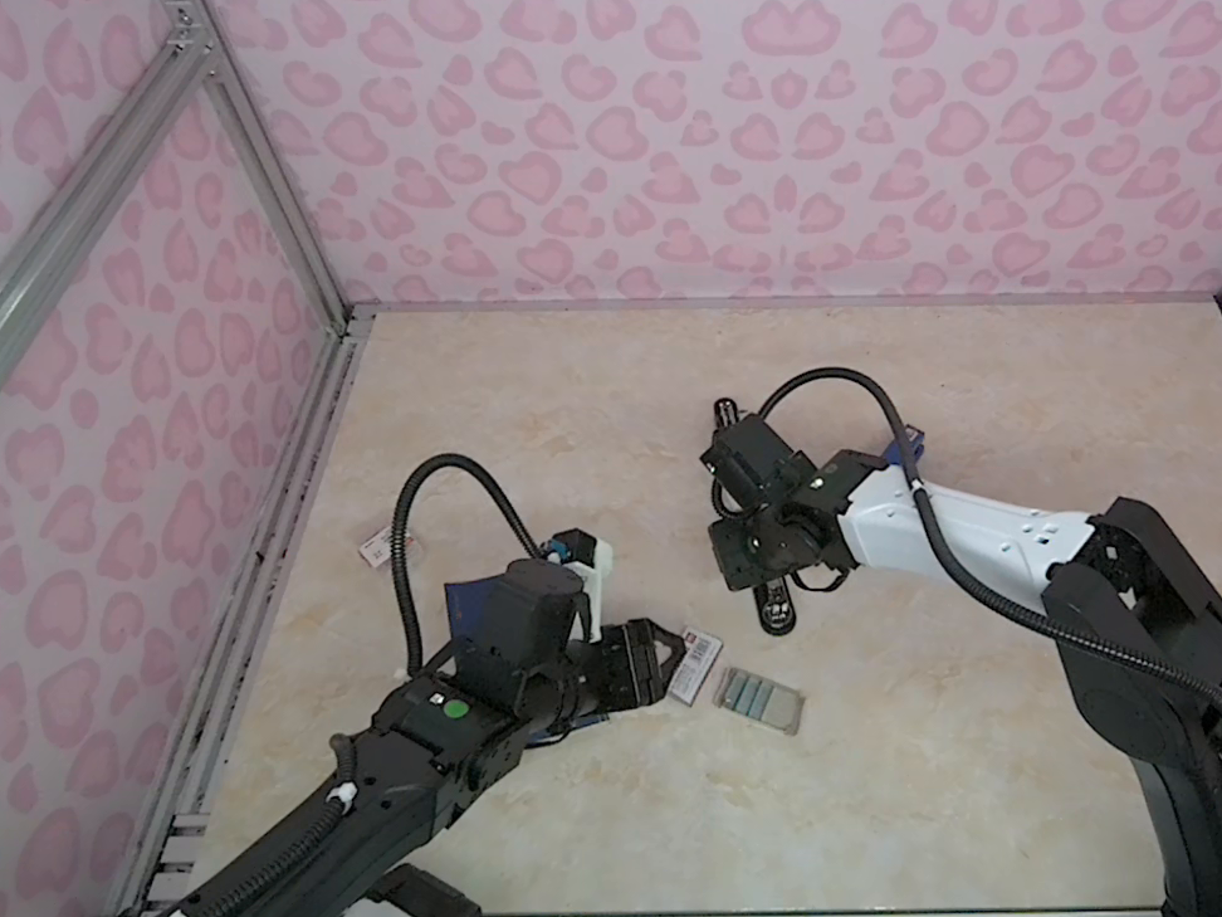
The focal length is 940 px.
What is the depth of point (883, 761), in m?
0.863
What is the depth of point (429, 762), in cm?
56.2
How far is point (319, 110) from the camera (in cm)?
103.5
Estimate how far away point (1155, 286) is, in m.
1.263
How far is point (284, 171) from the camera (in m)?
1.084
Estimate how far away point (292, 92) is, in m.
1.019
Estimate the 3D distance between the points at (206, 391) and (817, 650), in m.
0.688
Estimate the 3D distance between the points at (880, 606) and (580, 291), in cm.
57.8
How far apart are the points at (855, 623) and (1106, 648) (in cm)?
48.4
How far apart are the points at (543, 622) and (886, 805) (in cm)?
39.0
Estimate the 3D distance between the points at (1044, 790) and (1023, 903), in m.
0.099
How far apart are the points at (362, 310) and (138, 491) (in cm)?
41.7
